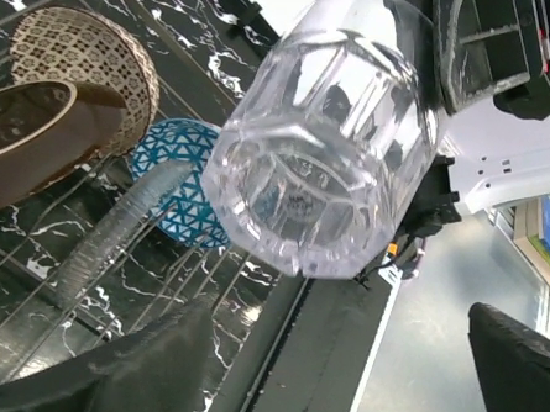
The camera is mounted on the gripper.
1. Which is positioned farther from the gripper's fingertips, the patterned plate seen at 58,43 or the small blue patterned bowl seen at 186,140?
The patterned plate.
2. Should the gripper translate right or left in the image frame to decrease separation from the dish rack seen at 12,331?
Left.
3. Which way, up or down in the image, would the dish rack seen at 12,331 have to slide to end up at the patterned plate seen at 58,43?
Up.
